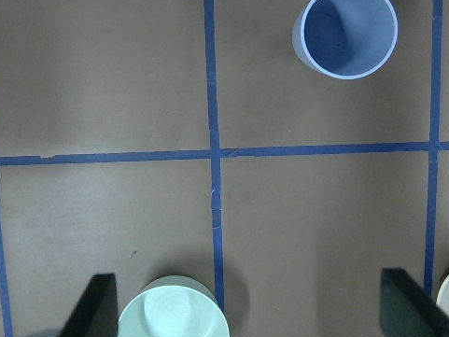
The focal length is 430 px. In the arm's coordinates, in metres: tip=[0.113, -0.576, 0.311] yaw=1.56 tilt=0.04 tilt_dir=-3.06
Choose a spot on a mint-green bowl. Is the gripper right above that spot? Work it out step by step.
Mint-green bowl: pixel (173, 315)
Spot straight below the gripper: (227, 157)
Error right in the picture ≈ -0.065 m
Error up in the picture ≈ -0.182 m
Picture right, in the arm's axes = (cos(yaw), sin(yaw)) = (cos(1.56), sin(1.56)) = (0.011, 1.000)
Picture up, in the arm's axes = (-sin(yaw), cos(yaw)) = (-1.000, 0.011)
Move = error right × picture right + error up × picture up = -0.065 × (0.011, 1.000) + (-0.182) × (-1.000, 0.011) = (0.181, -0.067) m
Goal = tip + move = (0.113, -0.576) + (0.181, -0.067) = (0.294, -0.643) m
Distance to move = √(0.181² + (-0.067)²) = 0.193 m
Lined up (within 0.02 m)? 0.193 ≥ 0.02, so no
